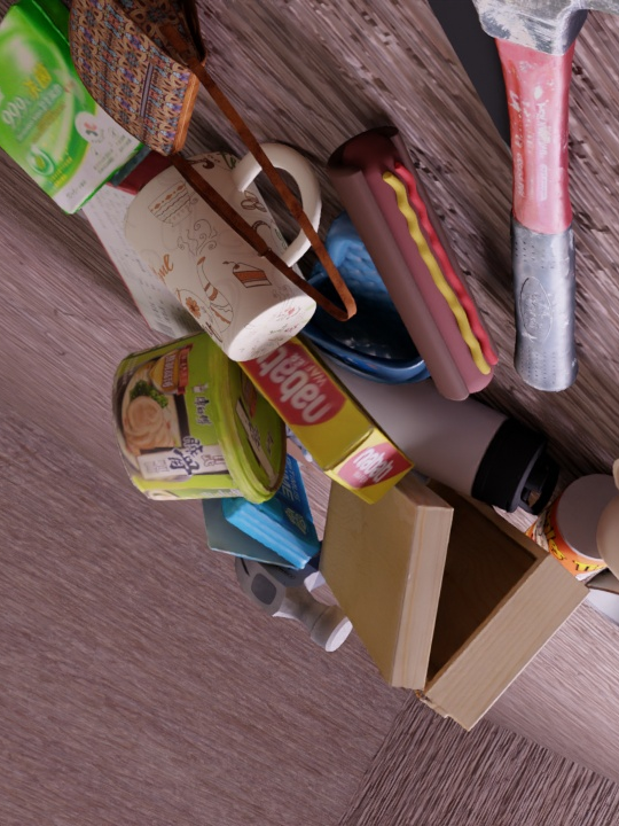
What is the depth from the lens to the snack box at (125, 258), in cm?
77.9
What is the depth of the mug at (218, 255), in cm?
59.3
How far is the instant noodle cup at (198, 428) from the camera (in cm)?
81.4
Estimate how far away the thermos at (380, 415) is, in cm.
78.3
